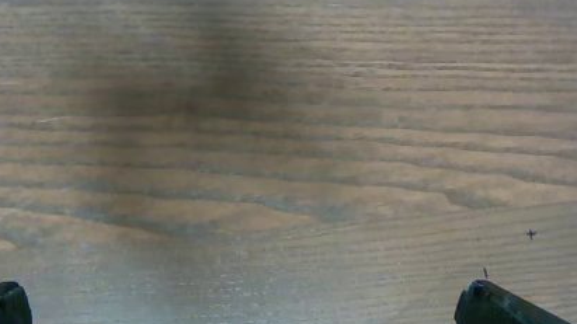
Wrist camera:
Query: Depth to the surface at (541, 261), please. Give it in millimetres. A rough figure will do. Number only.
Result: 280
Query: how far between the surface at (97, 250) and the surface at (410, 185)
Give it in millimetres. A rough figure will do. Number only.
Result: 179
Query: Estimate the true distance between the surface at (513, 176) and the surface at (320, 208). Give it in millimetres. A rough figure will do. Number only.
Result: 122
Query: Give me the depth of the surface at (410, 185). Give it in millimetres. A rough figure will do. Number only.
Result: 275
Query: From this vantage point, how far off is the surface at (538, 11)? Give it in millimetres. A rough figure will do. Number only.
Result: 322
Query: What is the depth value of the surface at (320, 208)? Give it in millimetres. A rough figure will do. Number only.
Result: 261
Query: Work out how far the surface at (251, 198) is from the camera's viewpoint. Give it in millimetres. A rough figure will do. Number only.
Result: 255
